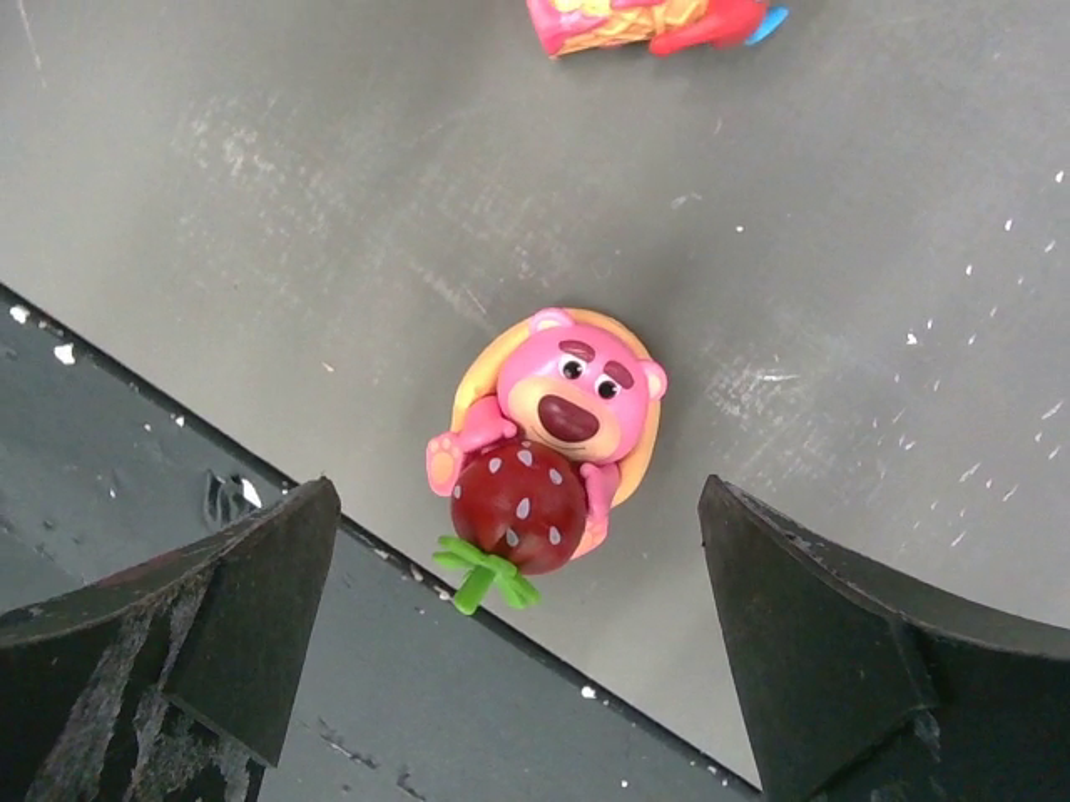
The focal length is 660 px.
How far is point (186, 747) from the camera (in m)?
0.083
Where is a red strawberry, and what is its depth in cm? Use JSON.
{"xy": [519, 508], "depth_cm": 14.2}
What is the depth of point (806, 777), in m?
0.094
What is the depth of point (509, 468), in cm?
14.6
